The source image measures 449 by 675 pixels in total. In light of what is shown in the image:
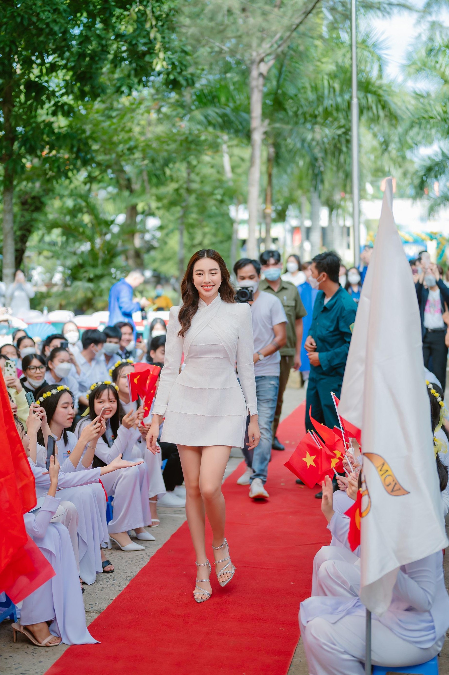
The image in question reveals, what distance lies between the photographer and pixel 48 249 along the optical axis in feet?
62.1

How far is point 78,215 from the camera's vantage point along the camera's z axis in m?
18.9

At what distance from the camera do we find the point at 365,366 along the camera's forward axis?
2634mm

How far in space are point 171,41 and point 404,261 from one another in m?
6.84

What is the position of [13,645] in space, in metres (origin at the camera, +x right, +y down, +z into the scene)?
(-1.02, 1.49, 3.57)

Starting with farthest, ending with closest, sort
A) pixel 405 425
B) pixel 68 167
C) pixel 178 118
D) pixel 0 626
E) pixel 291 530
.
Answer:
pixel 178 118 > pixel 68 167 > pixel 291 530 > pixel 0 626 > pixel 405 425

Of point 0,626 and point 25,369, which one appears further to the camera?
point 25,369

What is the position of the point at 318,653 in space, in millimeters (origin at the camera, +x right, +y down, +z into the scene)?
(358, 1200, 2803)

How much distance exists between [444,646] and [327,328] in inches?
109

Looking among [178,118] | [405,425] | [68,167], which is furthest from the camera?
[178,118]

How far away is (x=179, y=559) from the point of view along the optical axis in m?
4.75

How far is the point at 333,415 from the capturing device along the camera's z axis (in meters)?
5.74

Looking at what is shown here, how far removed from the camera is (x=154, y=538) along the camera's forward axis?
17.0 ft

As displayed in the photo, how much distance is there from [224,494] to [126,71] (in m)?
5.81

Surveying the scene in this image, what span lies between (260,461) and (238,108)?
12951mm

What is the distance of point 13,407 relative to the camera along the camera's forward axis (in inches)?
179

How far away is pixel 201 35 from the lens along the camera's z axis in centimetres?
1252

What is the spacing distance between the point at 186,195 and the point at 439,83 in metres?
7.37

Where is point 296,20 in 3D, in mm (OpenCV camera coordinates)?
(1393, -6164, 14251)

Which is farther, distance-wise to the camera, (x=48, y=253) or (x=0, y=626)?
(x=48, y=253)

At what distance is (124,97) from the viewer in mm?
16023

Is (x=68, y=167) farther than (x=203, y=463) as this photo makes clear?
Yes

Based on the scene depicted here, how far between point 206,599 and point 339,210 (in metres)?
28.1
